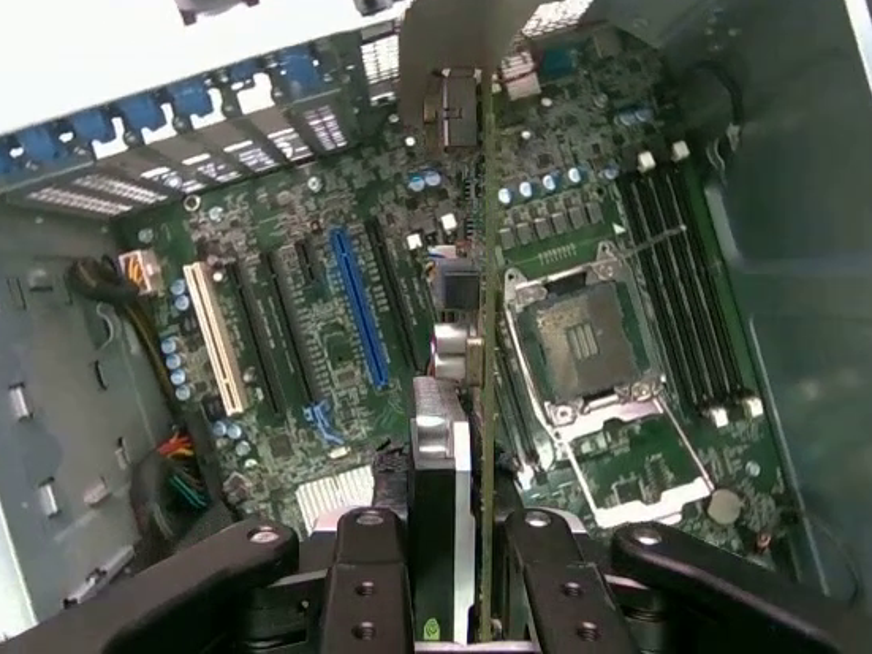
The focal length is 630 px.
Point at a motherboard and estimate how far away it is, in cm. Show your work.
Location: (303, 273)
Edge pixels: (210, 449), (727, 278)
Size in the image = √((727 − 210)² + (449 − 278)²) = 545 px
Actual size ≈ 30.8 cm
Depth = focal length × actual size / size in the image = 630 × 30.8 / 545 = 35.6 cm
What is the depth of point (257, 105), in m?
0.246
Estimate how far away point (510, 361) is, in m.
0.352
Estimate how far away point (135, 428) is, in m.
0.313
